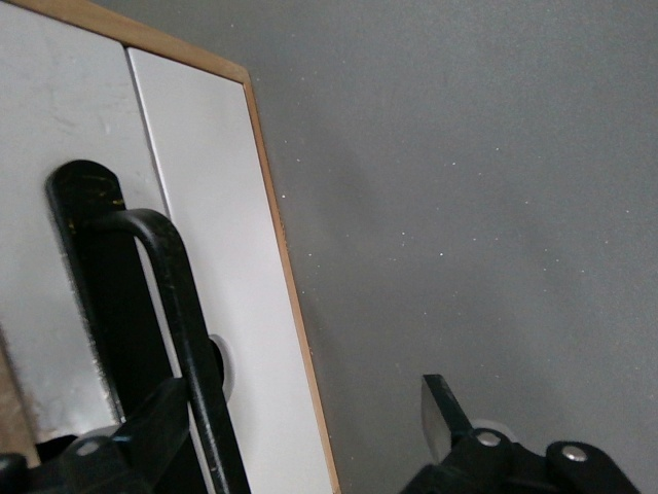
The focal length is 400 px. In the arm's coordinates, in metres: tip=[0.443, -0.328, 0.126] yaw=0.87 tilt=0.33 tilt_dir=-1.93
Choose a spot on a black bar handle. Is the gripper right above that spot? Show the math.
Black bar handle: pixel (170, 298)
Where the gripper would land: (375, 301)
Gap right in the picture ≈ -0.037 m
Gap up in the picture ≈ 0.051 m
Picture right, in the arm's axes = (cos(yaw), sin(yaw)) = (cos(0.87), sin(0.87)) = (0.645, 0.764)
Picture up, in the arm's axes = (-sin(yaw), cos(yaw)) = (-0.764, 0.645)
Move = gap right × picture right + gap up × picture up = -0.037 × (0.645, 0.764) + 0.051 × (-0.764, 0.645) = (-0.063, 0.005) m
New position = tip + move = (0.443, -0.328) + (-0.063, 0.005) = (0.380, -0.323) m
Distance to move = √((-0.063)² + 0.005²) = 0.063 m
Lined up (within 0.02 m)? 0.063 ≥ 0.02, so no
